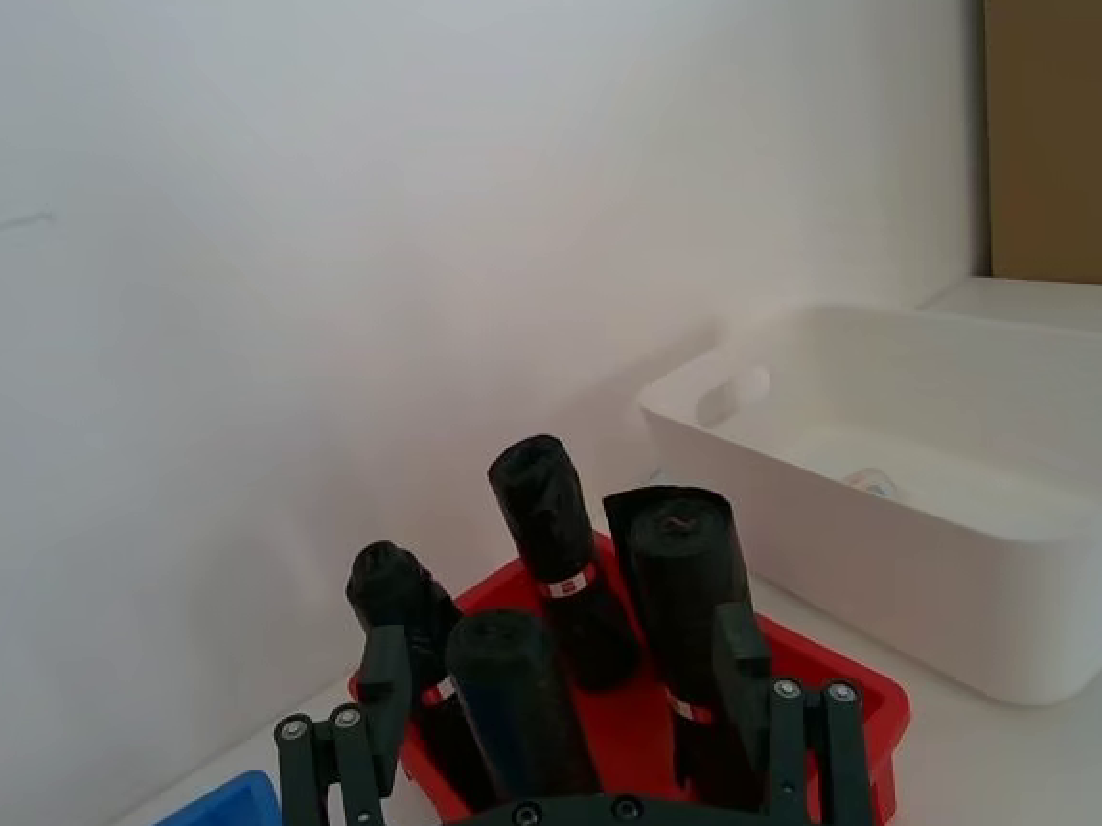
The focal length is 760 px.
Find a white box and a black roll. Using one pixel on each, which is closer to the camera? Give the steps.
White box: at (984, 554), depth ≈ 33.1 cm
Black roll: at (533, 478), depth ≈ 39.0 cm
Compare the depths: 33.1 < 39.0
Closer: white box
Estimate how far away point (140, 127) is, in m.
0.41
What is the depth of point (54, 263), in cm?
39.9
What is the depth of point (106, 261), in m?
0.41
